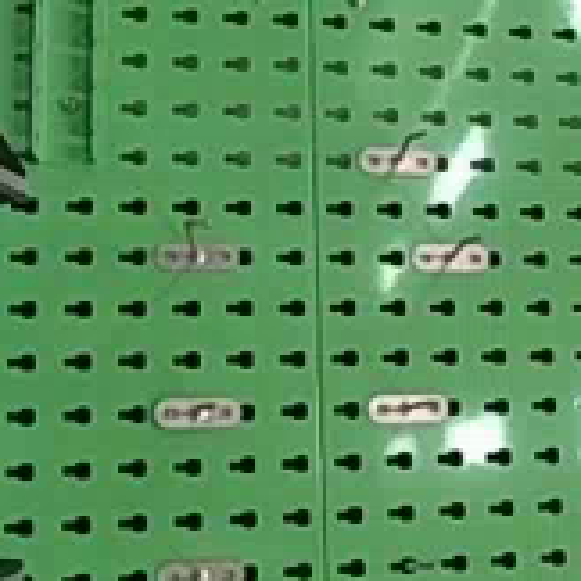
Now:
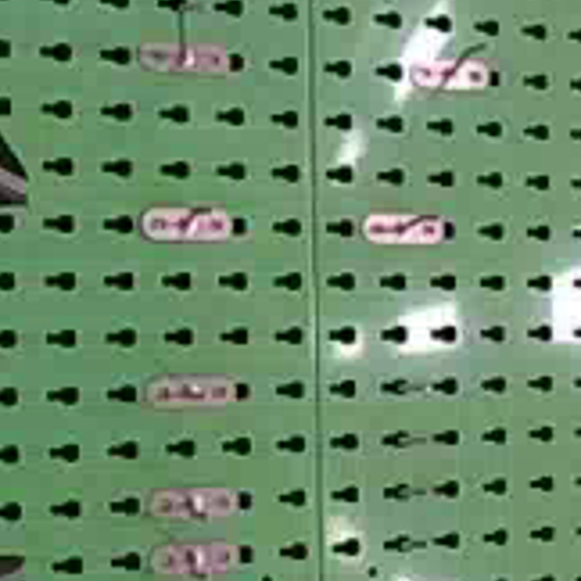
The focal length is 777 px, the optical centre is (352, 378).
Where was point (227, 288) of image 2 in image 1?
[237, 473]
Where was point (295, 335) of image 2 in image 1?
[313, 518]
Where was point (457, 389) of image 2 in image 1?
[475, 563]
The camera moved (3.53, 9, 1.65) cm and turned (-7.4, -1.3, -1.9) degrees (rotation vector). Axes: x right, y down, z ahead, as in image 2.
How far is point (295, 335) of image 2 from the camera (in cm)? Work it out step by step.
In image 1: (313, 518)
Lens distortion: small
Corrected for the turn = (313, 518) rotated by (7.4, 1.3, 1.9) degrees = (328, 415)
Disparity in y = 415 − 335 = 80 px
Pixels from centre = 415 − 378 = 37 px
Depth = (focal length × move down − pixels from centre × move ahead) / disparity = (777 × 9 − 37 × 1.65) / 80 = (6993 − 61.05) / 80 = 6931.95 / 80 = 86.6 cm
